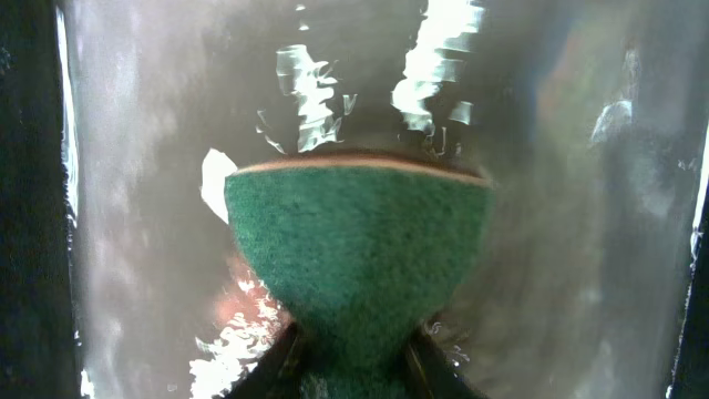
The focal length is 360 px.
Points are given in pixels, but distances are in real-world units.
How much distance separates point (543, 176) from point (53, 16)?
0.456 ft

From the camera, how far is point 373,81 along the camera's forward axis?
0.095 meters

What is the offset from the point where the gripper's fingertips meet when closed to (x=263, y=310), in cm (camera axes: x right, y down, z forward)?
(-2.6, -0.1, 1.2)

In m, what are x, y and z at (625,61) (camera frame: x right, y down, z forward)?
(0.068, -0.034, 0.088)

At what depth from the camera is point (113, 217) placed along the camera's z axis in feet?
0.348

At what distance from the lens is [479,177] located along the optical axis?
9.5 centimetres

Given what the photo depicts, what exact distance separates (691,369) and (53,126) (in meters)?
0.184

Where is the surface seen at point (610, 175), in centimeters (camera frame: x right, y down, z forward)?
(6.8, -0.6, 9.3)

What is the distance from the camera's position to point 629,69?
89 millimetres

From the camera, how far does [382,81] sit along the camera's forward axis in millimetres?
94

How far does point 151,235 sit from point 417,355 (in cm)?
8.3

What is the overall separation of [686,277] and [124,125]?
0.522ft

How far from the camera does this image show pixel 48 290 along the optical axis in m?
0.102

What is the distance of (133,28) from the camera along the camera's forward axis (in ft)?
0.321

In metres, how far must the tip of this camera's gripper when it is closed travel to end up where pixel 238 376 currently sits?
0.043

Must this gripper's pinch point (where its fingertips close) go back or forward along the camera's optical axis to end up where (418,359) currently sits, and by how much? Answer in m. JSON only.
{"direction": "back", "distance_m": 0.028}

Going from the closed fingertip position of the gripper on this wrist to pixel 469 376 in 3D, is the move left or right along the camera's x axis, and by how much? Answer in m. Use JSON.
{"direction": "right", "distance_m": 0.035}

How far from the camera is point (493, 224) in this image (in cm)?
9.7

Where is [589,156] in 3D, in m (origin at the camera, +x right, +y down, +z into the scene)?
(0.062, -0.011, 0.092)

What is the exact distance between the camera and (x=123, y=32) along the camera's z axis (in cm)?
9.8

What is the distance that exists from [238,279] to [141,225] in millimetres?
33

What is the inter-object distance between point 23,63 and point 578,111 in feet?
0.470
